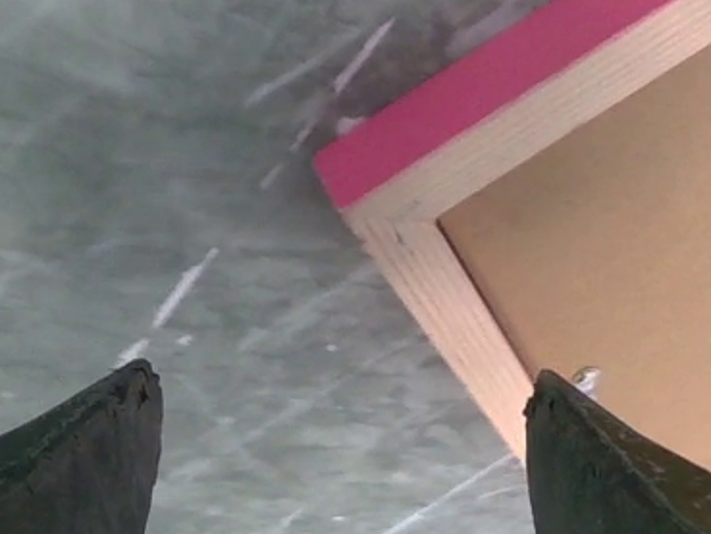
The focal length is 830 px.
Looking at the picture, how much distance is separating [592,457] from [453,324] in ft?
0.271

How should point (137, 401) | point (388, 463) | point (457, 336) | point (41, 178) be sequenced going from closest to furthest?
point (137, 401) < point (41, 178) < point (457, 336) < point (388, 463)

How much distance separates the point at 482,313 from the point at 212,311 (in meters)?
0.059

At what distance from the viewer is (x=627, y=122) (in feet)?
0.573

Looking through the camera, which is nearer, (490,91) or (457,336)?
(490,91)

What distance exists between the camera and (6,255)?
157 mm

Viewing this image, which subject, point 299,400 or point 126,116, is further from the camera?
point 299,400

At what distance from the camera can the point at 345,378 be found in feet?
0.698

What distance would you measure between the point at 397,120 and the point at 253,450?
0.102 meters

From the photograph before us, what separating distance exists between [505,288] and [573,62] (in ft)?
0.200

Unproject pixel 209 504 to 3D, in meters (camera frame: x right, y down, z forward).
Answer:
(-0.040, 0.065, 0.227)

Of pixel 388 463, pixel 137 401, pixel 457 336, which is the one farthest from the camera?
pixel 388 463

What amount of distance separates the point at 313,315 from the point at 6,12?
9.3 cm

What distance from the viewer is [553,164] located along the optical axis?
175mm

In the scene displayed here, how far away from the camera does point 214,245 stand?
0.565ft

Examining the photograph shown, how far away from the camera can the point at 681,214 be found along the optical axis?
19.8 centimetres

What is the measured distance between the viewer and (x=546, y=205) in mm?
182

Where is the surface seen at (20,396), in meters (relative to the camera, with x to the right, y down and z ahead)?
(-0.072, 0.028, 0.180)

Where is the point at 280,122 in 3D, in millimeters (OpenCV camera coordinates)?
(-14, -27, 159)

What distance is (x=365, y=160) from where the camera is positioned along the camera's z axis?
6.21 inches

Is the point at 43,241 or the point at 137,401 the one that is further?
the point at 43,241

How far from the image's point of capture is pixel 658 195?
0.191m

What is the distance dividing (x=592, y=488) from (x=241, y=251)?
0.097 meters
